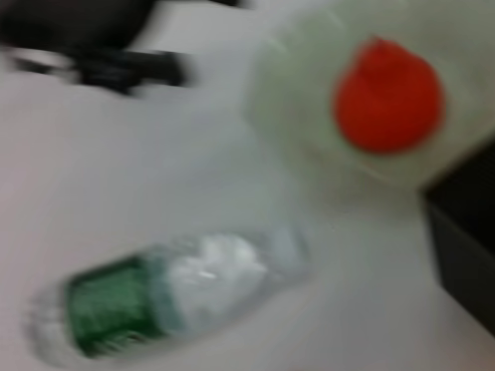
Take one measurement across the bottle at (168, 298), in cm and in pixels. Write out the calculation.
True size: about 6.4 cm
Opposite edges: (154, 246), (179, 336)
Size in the image = sqrt((179 - 154)^2 + (336 - 246)^2) = 93 px
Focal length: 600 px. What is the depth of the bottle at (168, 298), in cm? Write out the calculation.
Depth = focal length * true size / size in the image = 600 * 6.4 / 93 = 41.3 cm
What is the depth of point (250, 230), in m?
0.460
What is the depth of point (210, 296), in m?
0.403
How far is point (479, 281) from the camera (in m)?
0.324
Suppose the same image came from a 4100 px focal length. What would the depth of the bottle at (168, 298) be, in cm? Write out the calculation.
Depth = focal length * true size / size in the image = 4100 * 6.4 / 93 = 282.2 cm
